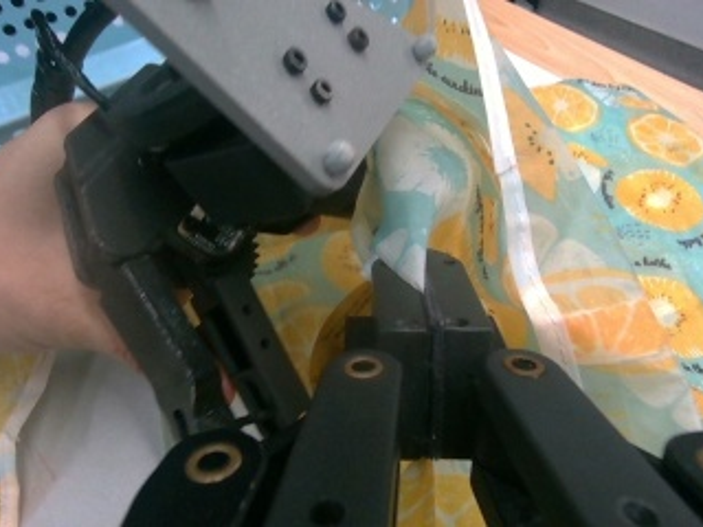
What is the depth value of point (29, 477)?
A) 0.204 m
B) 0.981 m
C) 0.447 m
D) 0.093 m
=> A
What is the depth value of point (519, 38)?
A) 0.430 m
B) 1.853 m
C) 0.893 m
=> A
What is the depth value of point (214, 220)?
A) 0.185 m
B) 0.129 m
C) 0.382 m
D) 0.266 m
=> B
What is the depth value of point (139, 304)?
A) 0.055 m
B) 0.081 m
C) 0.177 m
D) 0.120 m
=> D
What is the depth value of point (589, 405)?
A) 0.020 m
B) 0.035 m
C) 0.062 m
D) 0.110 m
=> C
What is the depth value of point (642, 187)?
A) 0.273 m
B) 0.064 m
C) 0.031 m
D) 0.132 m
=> A
